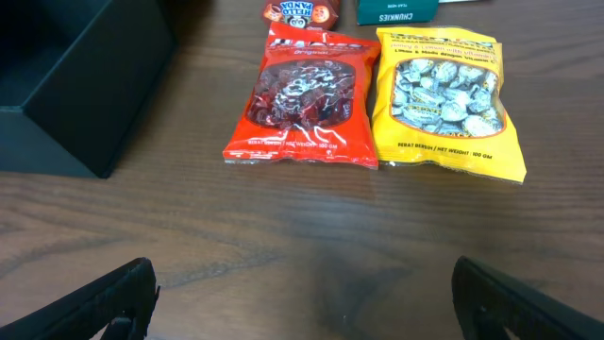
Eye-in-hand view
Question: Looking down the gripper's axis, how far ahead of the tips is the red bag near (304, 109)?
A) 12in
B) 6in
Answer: B

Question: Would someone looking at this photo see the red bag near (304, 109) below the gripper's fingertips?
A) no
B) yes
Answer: A

